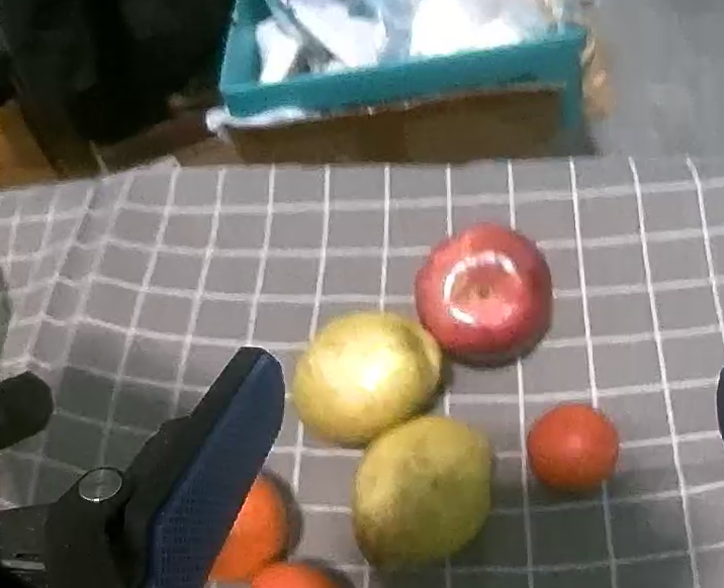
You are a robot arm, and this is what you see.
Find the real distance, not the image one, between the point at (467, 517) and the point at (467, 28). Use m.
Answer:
0.462m
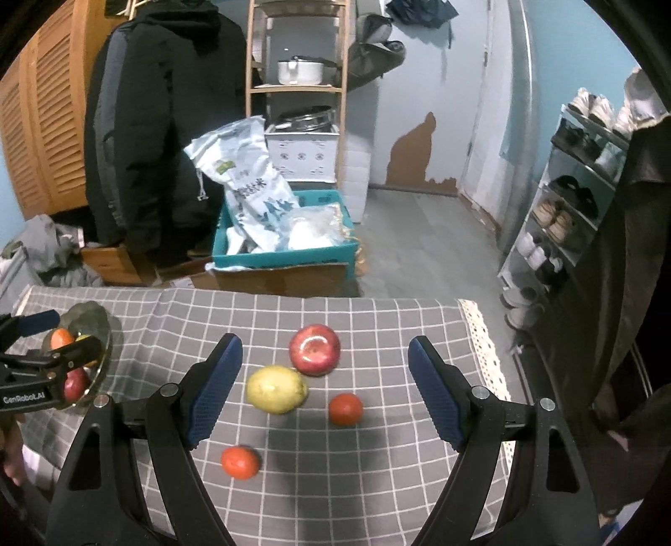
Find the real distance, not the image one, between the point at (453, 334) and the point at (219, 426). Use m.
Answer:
0.399m
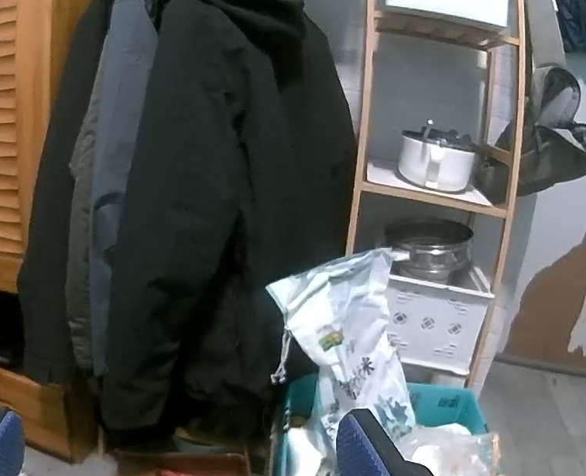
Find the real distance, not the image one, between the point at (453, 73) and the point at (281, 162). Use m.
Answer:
0.599m
